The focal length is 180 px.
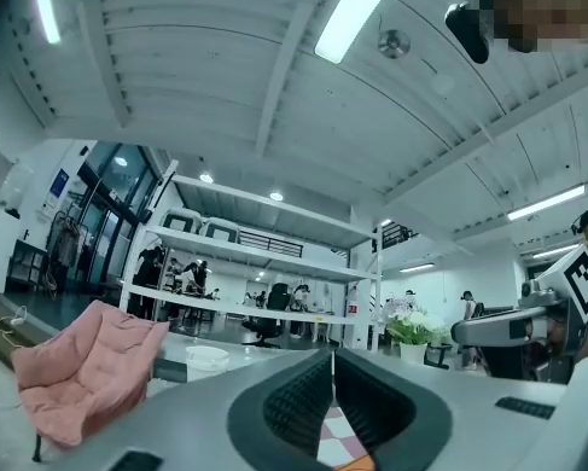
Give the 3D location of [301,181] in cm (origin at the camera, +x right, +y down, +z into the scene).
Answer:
(8.4, -71.1, 241.0)

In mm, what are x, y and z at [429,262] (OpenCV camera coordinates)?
(4011, 729, 4465)

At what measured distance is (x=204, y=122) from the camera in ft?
6.740

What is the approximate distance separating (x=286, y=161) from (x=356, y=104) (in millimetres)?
1116

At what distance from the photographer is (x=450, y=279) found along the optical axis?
3.794 metres

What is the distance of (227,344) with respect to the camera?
1.552 metres

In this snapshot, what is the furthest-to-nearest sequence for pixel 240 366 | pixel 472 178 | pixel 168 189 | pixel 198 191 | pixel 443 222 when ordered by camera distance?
pixel 168 189, pixel 443 222, pixel 472 178, pixel 198 191, pixel 240 366

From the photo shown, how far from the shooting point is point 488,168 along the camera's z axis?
149.0cm

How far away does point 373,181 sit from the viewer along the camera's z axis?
8.186 feet

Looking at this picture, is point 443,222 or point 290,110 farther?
point 443,222

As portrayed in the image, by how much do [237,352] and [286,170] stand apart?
2114 mm

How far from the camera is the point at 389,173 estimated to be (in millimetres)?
2262

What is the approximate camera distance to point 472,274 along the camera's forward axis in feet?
10.510

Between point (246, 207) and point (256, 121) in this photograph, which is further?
point (256, 121)

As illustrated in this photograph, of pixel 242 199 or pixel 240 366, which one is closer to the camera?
pixel 240 366

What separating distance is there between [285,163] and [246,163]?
19.15 inches

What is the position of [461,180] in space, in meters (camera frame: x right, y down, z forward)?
(2.267, -0.868, 1.871)

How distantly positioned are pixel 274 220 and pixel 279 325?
5.733 feet

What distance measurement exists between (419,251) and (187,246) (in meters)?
5.384

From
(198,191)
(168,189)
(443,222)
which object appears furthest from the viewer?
(168,189)

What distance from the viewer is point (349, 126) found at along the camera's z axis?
181.0 cm

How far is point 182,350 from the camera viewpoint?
1116 millimetres

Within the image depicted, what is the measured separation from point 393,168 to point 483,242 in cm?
343.7
